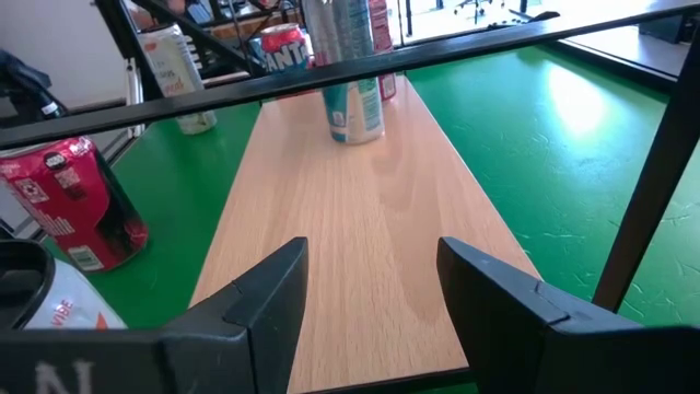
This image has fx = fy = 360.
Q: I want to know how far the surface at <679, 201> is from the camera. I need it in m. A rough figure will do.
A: 0.28
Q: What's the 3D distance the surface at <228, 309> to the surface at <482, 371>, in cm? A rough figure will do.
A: 6
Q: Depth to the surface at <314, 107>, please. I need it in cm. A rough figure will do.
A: 43
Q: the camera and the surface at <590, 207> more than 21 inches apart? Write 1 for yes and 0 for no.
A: 0
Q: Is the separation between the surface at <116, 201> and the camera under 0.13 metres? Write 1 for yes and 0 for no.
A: 0
